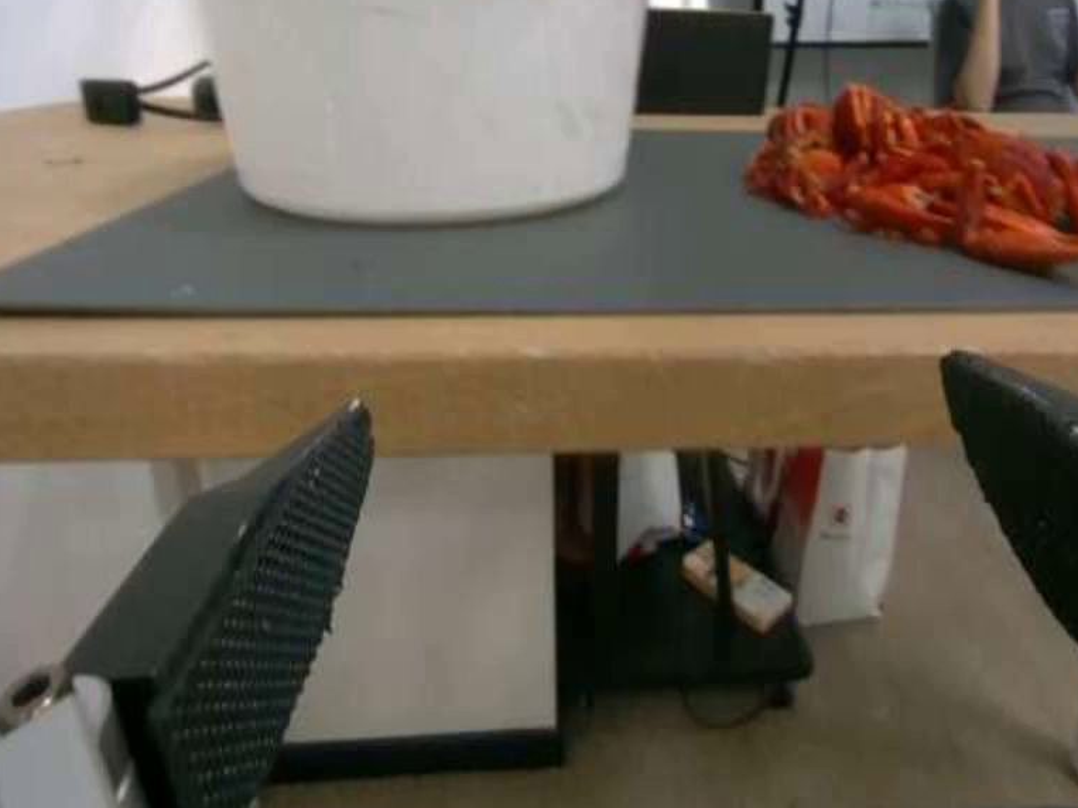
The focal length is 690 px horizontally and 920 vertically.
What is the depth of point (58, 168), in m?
0.364
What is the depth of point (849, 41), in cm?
270.6
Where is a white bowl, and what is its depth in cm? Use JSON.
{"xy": [427, 45], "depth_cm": 23.8}
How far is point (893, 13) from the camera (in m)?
2.681
